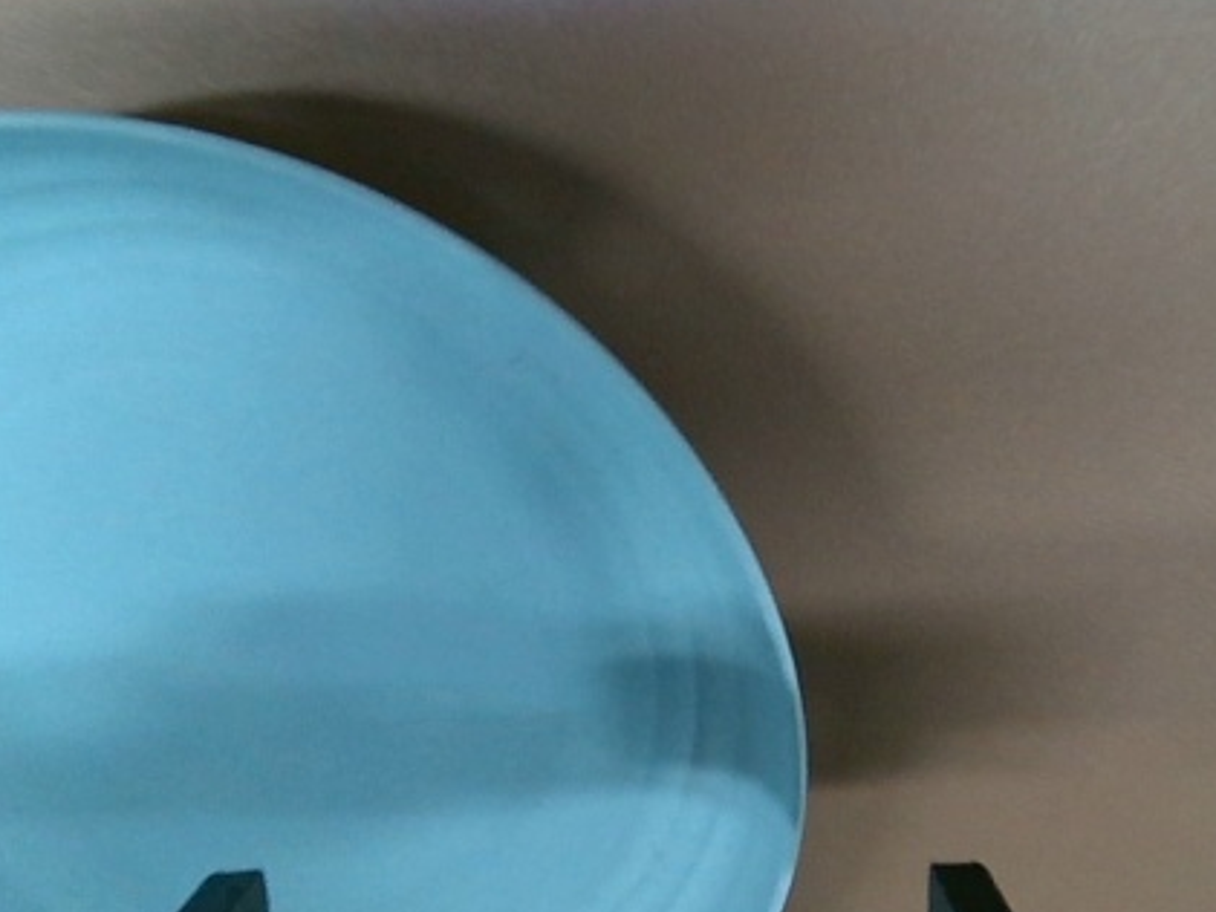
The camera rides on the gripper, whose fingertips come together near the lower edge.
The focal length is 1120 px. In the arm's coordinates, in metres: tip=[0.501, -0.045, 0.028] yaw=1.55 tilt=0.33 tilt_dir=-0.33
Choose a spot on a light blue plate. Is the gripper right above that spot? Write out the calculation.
Light blue plate: at (203, 526)
Spot straight below the gripper: (632, 735)
Gap right in the image ≈ -0.071 m
Gap up in the image ≈ 0.039 m
Image right, in the arm's axes = (cos(yaw), sin(yaw)) = (cos(1.55), sin(1.55)) = (0.021, 1.000)
Image up, in the arm's axes = (-sin(yaw), cos(yaw)) = (-1.000, 0.021)
Move = gap right * image right + gap up * image up = -0.071 * (0.021, 1.000) + 0.039 * (-1.000, 0.021) = (-0.040, -0.070) m
Goal = tip + move = (0.501, -0.045) + (-0.040, -0.070) = (0.461, -0.115) m
Distance to move = sqrt((-0.040)^2 + (-0.070)^2) = 0.081 m
Lined up (within 0.02 m)? 0.081 >= 0.02, so no
